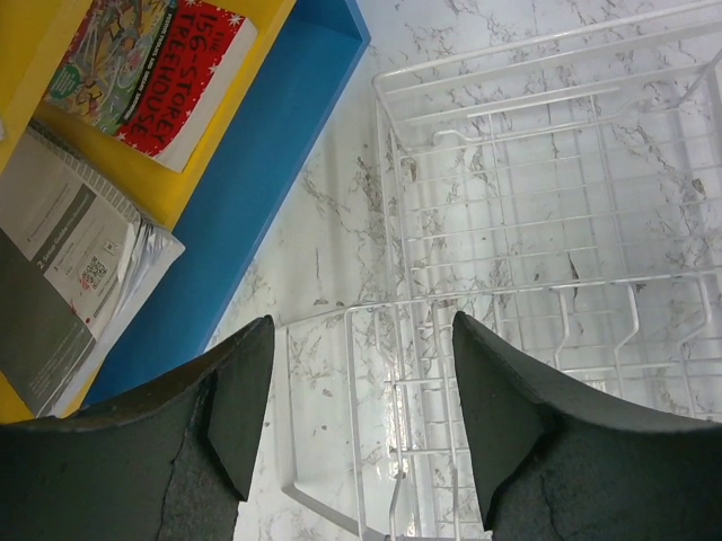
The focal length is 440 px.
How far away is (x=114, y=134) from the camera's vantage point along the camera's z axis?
0.342 m

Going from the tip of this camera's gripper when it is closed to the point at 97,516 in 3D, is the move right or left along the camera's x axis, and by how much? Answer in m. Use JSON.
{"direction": "left", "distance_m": 0.034}

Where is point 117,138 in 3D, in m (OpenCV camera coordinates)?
(-0.194, -0.104, 0.340)

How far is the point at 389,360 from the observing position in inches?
16.93

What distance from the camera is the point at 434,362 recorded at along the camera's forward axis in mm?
418

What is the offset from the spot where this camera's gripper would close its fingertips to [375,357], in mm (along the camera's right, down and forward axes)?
(9, 66, 285)

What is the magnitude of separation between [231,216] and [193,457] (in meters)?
0.435

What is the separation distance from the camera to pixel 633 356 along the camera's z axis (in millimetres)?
373

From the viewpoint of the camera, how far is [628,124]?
40.0 centimetres

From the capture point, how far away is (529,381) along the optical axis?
8.9 centimetres

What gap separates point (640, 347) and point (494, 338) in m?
0.325

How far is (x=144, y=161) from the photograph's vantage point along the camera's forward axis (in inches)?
14.24

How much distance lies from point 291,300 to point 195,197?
168 millimetres

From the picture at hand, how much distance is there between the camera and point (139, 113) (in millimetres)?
344

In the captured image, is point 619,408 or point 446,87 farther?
point 446,87

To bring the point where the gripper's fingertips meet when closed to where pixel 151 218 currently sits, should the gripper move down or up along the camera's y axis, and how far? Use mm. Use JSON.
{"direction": "up", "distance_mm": 61}

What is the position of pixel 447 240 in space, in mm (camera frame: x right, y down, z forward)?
(77, -31, 431)

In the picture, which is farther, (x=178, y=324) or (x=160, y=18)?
(x=178, y=324)

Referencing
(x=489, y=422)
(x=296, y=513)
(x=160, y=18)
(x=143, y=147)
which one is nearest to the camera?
(x=489, y=422)

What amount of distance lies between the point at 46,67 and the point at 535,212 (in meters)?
0.377

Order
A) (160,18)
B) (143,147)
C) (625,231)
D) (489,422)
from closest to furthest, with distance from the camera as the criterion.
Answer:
(489,422) < (143,147) < (160,18) < (625,231)

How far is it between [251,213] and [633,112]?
15.27 inches

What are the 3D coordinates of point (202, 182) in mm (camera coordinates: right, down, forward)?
(-189, -103, 506)

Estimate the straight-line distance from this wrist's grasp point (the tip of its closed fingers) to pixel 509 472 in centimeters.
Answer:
7.0

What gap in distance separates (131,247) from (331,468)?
0.898 feet

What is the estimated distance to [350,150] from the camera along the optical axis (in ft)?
1.554

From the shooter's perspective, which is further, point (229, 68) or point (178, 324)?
point (178, 324)
